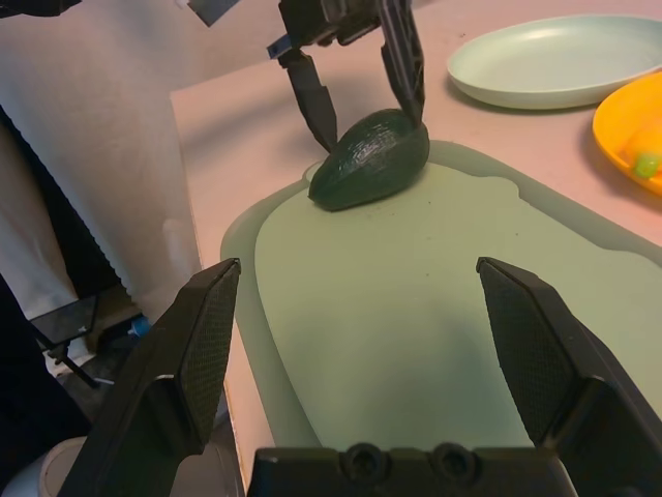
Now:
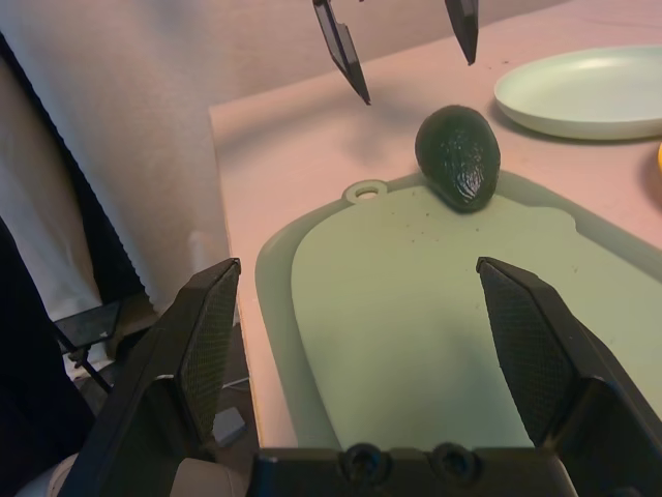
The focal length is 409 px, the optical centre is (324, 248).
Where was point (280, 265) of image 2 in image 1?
[244, 248]
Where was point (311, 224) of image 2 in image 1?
[273, 206]
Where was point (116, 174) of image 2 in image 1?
[80, 166]
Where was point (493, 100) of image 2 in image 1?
[447, 75]
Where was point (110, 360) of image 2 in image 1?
[91, 355]
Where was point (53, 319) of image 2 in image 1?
[28, 317]
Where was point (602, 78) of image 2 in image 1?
[549, 48]
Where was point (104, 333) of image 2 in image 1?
[83, 328]
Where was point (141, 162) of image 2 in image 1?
[105, 152]
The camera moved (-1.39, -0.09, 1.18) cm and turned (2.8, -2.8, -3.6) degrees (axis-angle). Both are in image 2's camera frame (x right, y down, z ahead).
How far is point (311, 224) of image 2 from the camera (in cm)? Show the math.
Same point in image 1: (273, 206)
Lens distortion: small
With the camera's turn undone = (273, 206) rotated by (-2.8, 2.8, 3.6) degrees = (295, 224)
Shift in x = 295 - 311 = -16 px
Pixels from centre = 295 - 324 = -29 px
Depth = (focal length * move right - pixels from centre * move ahead) / shift = (409 * (-1.39) - (-29) * 1.18) / (-16) = (-568.51 - (-34.22)) / (-16) = -534.29 / (-16) = 33.4 cm
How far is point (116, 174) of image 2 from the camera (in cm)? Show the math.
Same point in image 1: (80, 166)
Lens distortion: small
With the camera's turn undone = (80, 166) rotated by (-2.8, 2.8, 3.6) degrees = (113, 175)
Shift in x = 113 - 116 = -3 px, too small to triangulate
Depth by eye: about 101.7 cm
